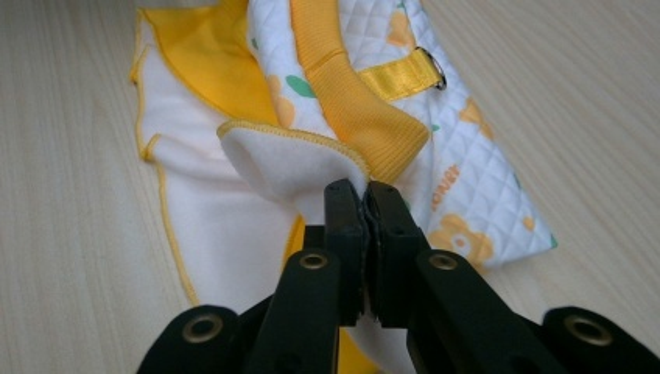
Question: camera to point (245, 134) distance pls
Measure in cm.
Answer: 9.8 cm

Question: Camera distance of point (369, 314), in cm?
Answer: 8.0 cm

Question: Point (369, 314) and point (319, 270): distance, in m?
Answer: 0.022 m

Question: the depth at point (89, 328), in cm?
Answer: 15.0 cm

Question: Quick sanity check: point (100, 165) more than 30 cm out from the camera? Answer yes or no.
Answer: no

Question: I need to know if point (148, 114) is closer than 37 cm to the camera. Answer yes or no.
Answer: yes

